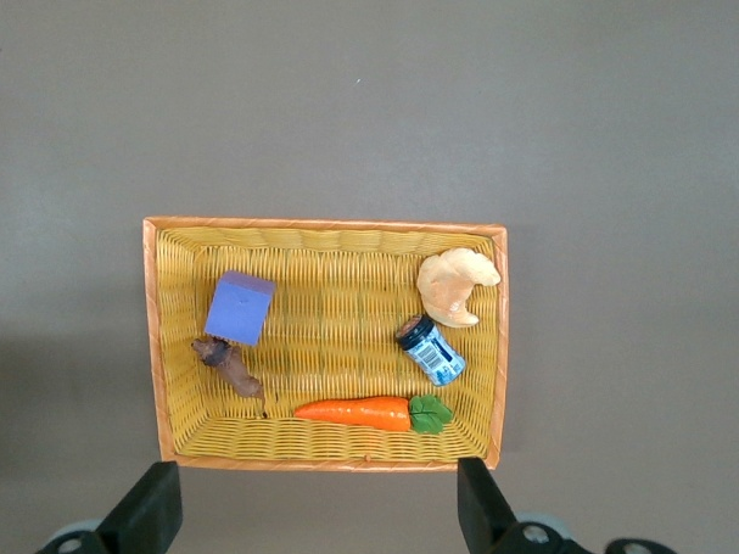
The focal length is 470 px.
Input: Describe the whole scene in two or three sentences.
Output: A rectangular yellow woven basket sits on a plain grey surface, seen from above. Inside it are a purple block, a small brown animal figure, a carrot, a croissant-like item and a small blue container with a dark lid. Two black gripper fingers show at the bottom edge of the photo.
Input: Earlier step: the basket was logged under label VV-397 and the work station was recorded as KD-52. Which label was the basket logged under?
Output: The basket was logged under label VV-397.
Input: Please report the distance between the fingertips and the yellow tray at (326, 225).
Output: 36.6 cm
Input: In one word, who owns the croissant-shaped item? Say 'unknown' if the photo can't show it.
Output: Unknown
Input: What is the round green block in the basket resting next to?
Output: The block isn't round or green; it's purple and box-shaped.
